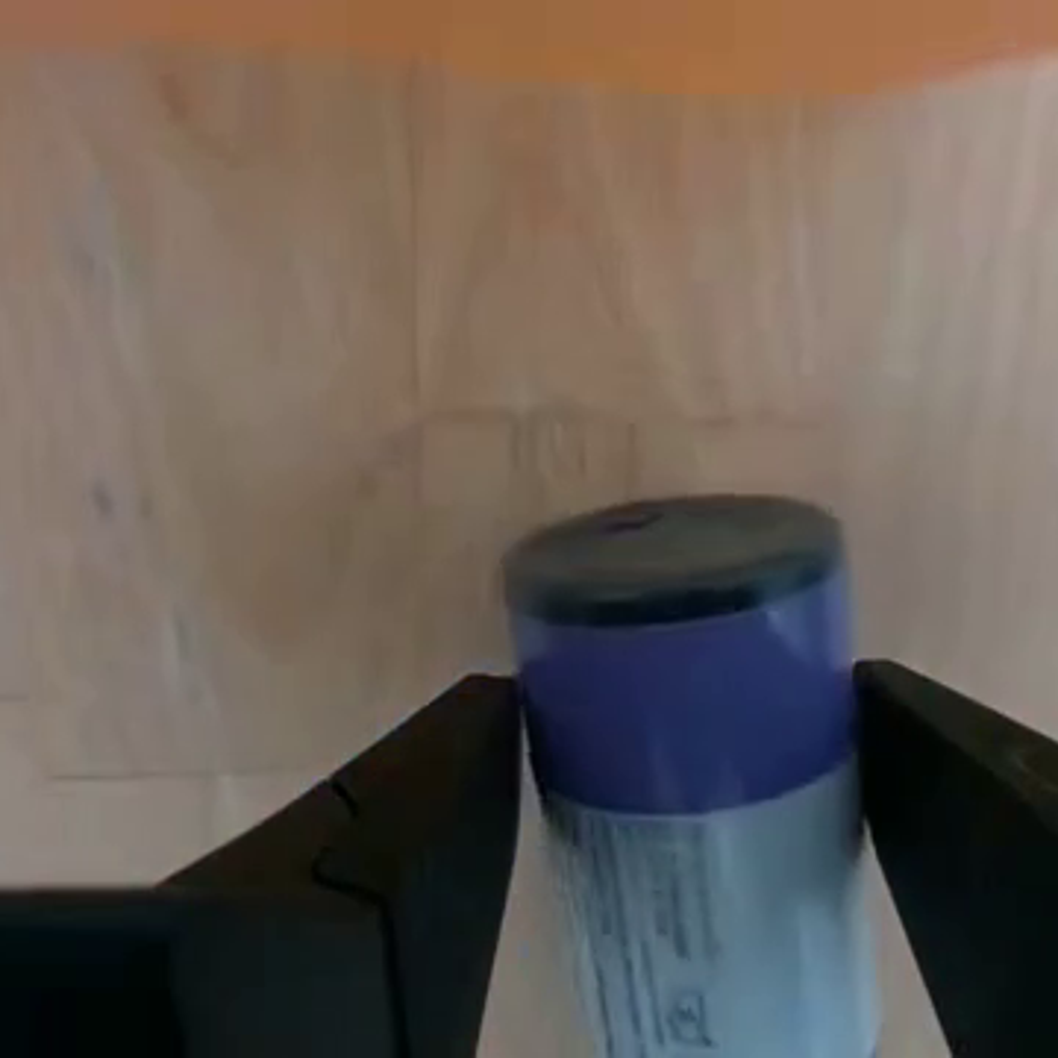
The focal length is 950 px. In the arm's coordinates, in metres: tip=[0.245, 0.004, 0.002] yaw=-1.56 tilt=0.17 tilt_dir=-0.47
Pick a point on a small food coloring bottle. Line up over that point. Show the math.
Small food coloring bottle: pixel (689, 771)
Where the gripper would land: (690, 690)
Error right in the picture ≈ -0.004 m
Error up in the picture ≈ 0.002 m
Picture right, in the arm's axes = (cos(yaw), sin(yaw)) = (cos(-1.56), sin(-1.56)) = (0.011, -1.000)
Picture up, in the arm's axes = (-sin(yaw), cos(yaw)) = (1.000, 0.011)
Move = error right × picture right + error up × picture up = -0.004 × (0.011, -1.000) + 0.002 × (1.000, 0.011) = (0.002, 0.004) m
New position = tip + move = (0.245, 0.004) + (0.002, 0.004) = (0.247, 0.008) m
Length of the move = √(0.002² + 0.004²) = 0.004 m
Lined up already (within 0.02 m)? 0.004 < 0.02, so yes
